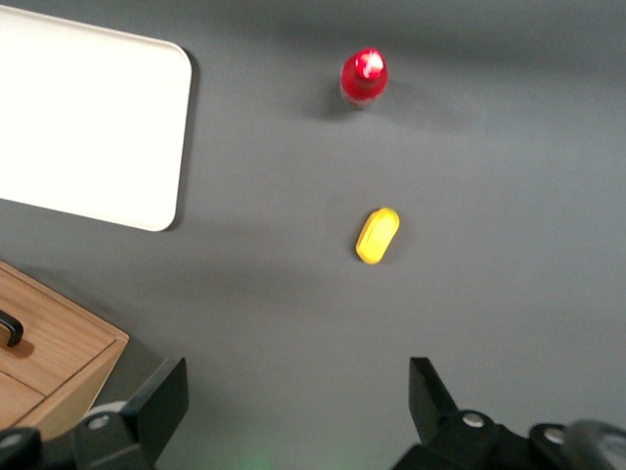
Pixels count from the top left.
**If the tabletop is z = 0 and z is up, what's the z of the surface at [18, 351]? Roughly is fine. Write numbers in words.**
thirteen centimetres

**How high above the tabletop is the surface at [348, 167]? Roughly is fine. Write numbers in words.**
zero centimetres

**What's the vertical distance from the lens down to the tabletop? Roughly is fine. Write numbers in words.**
fifty-five centimetres

